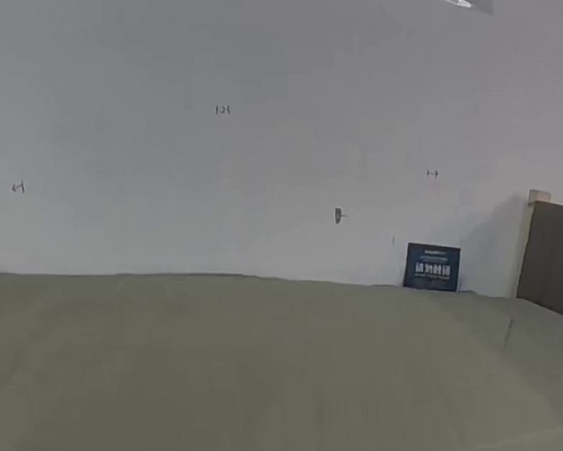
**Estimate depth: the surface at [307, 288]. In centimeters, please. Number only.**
102.7

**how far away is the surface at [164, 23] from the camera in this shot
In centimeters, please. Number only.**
111.4

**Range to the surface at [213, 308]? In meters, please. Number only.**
0.822

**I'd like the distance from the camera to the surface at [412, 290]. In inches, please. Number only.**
43.8

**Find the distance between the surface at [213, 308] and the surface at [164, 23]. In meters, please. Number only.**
0.845

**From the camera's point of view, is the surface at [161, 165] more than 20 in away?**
Yep

